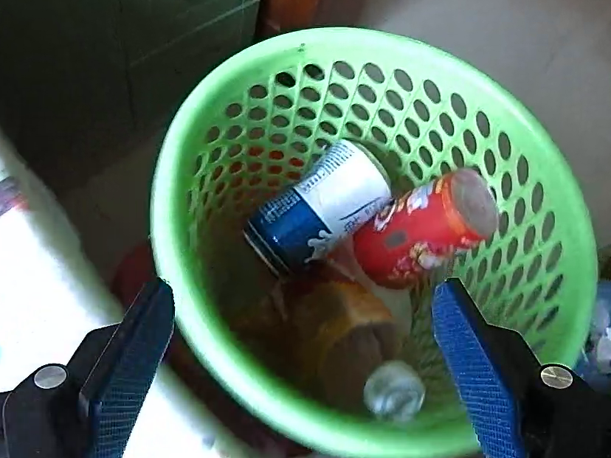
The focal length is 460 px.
> Give me the width of the red cola can at [441, 219], please. (in cm) Leave out the unit.
6.0
> 10cm of clearance, enough for the blue can at [343, 192]? Answer yes or no.
Yes
> Give the true size of the blue can at [343, 192] along its longest axis. (in cm) Leave out the unit.
11.3
> Compute the real length of the red cola can at [441, 219]. (in cm) Leave out the unit.
12.0
